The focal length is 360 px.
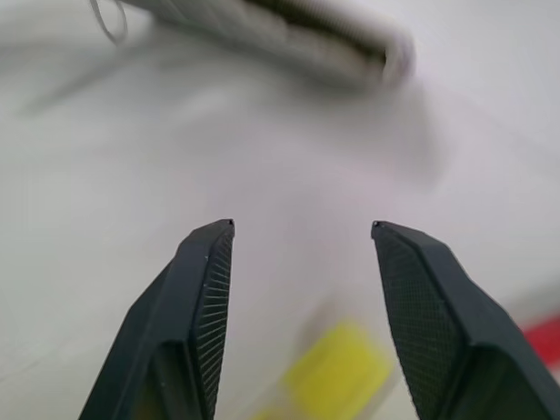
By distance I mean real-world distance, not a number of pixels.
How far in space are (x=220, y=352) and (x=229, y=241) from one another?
1.12 inches

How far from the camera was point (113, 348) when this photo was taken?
0.061 metres

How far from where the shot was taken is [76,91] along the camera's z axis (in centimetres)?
21.7

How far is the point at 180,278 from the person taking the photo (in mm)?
68

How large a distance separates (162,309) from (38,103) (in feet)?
0.684

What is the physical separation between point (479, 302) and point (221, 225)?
59 millimetres

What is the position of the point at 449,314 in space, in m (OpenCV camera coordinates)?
(0.029, 0.018, 0.061)

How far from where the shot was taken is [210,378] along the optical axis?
67 mm

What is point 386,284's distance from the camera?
0.305 feet

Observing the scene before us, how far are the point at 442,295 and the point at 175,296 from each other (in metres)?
0.048

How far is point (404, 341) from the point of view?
8.0cm

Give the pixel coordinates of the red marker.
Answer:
[547, 338]

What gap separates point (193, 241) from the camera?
8.1 cm

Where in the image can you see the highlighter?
[336,380]

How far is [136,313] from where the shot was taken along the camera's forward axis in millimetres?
65

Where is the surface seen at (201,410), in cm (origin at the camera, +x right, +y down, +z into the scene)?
(-1.4, 3.7, 6.5)
